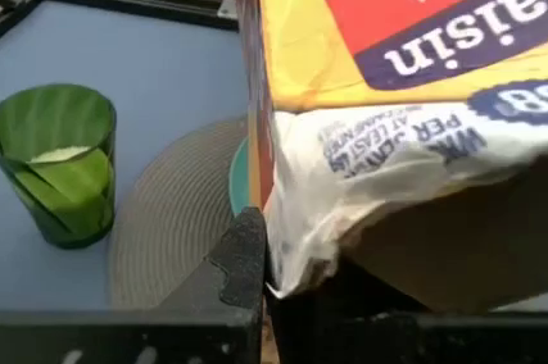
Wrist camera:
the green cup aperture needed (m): 0.082
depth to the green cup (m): 0.274
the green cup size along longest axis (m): 0.129
